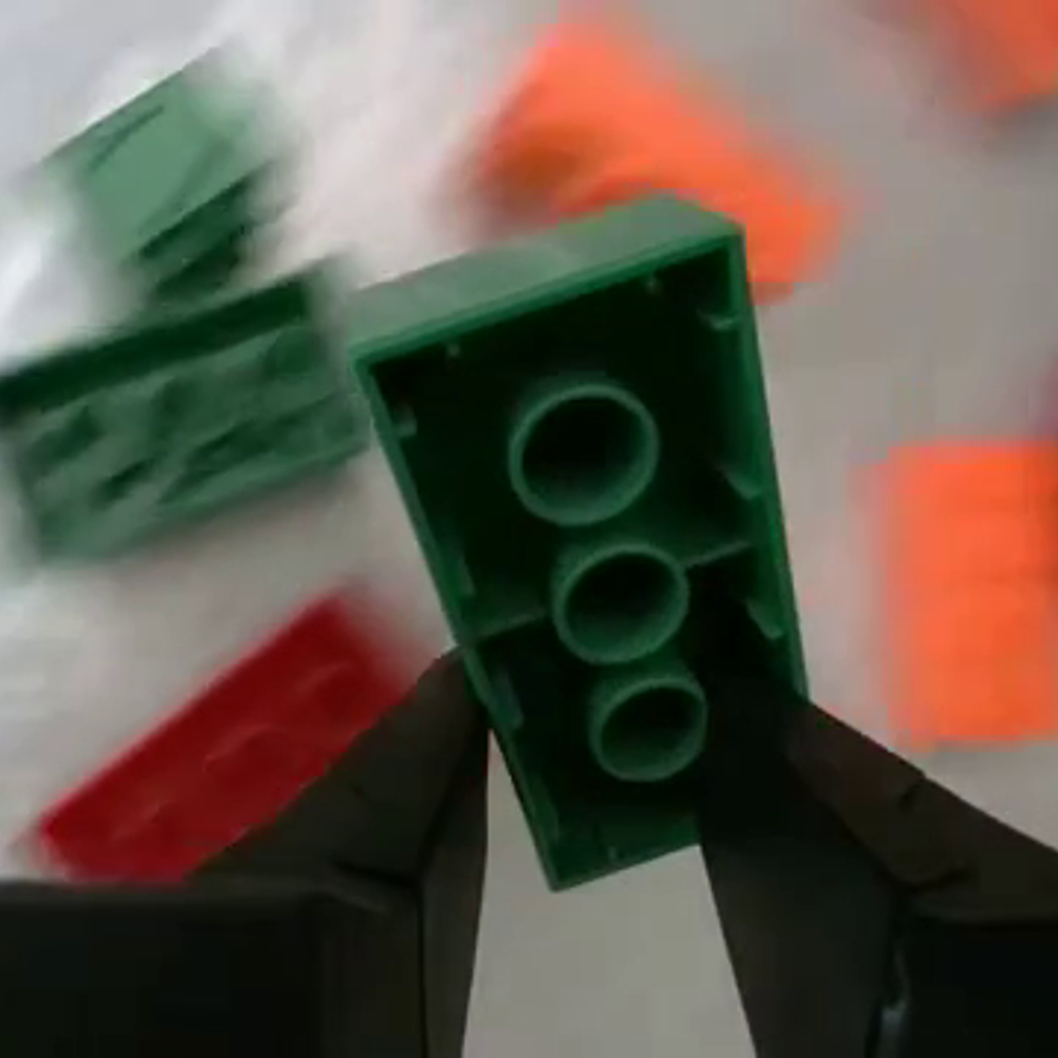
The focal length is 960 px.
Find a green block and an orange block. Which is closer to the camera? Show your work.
Green block: pixel (174, 415), depth ~ 15.7 cm
Orange block: pixel (983, 553), depth ~ 19.4 cm
Depths: 15.7 < 19.4
Answer: green block
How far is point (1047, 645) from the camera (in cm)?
19.6
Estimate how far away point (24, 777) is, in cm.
16.4
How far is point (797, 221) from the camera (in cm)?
17.1
